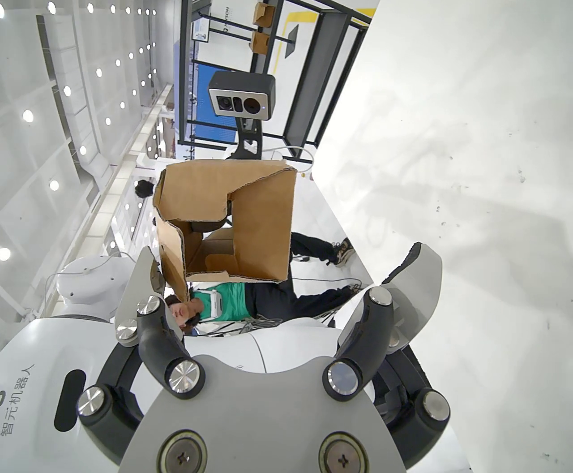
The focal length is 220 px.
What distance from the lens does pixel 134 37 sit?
444.2cm

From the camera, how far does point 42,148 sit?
3.079 meters

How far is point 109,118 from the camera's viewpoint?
430.1 centimetres

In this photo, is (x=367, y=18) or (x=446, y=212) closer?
(x=446, y=212)

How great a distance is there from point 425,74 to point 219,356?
542mm

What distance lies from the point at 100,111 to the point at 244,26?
3.618 m

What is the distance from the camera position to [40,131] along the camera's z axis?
9.848ft

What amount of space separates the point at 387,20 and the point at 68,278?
76.3 cm

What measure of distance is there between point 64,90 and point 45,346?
4.900 meters

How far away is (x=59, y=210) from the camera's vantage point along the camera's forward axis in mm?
3504

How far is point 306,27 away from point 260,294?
8.895 ft

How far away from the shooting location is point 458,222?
0.824 feet

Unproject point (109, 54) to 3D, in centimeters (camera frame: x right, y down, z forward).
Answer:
(-311.2, -353.0, 393.8)

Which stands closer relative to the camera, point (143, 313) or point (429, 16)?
point (143, 313)

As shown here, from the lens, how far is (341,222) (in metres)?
0.476

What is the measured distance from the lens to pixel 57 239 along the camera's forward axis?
3522 mm

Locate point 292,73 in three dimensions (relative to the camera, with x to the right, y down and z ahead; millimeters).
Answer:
(269, -1901, 2455)

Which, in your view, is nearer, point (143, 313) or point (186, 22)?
point (143, 313)

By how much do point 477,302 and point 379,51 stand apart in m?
0.436

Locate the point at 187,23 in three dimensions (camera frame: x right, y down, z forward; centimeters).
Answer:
(-34.7, -90.5, 86.3)

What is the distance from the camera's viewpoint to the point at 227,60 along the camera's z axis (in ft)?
11.503

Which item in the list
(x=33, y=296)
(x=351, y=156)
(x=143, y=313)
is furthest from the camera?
(x=33, y=296)

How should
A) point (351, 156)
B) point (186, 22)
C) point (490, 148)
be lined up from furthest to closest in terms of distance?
point (186, 22)
point (351, 156)
point (490, 148)
